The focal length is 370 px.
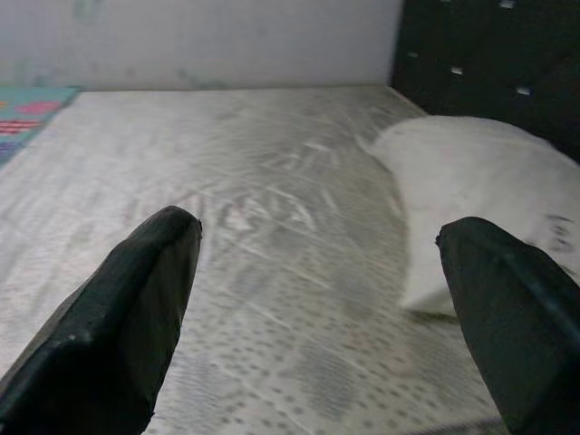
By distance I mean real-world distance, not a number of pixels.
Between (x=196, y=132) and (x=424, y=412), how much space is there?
0.890 meters

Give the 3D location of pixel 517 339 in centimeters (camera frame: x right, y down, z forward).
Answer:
(4.6, 2.5, 7.2)

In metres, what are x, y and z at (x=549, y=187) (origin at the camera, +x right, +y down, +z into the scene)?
(0.397, -0.039, 0.547)

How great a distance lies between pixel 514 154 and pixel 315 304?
1.403 ft

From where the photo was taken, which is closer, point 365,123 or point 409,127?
point 409,127

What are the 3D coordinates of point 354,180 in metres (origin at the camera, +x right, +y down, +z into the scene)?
(0.157, -0.075, 0.849)

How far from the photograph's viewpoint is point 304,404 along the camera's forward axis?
1.340ft

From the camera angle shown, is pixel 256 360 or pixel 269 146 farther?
pixel 269 146

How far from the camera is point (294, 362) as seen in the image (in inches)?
17.76

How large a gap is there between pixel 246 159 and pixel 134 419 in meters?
0.868

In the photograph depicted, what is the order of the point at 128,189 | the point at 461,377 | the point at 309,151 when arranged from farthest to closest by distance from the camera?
1. the point at 309,151
2. the point at 128,189
3. the point at 461,377

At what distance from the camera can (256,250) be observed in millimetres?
623

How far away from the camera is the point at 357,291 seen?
556 millimetres

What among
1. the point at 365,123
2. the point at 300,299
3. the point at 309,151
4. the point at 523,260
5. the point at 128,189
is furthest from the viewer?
the point at 365,123

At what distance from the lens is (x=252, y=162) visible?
2.964 ft

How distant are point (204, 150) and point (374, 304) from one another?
0.617 metres

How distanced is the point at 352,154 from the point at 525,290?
0.922m

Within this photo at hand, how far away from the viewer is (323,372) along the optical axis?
0.441 metres

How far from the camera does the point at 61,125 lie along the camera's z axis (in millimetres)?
1068

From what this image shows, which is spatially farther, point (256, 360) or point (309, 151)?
point (309, 151)

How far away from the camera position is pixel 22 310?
0.508 meters

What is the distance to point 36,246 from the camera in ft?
2.036

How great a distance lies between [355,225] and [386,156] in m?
0.263
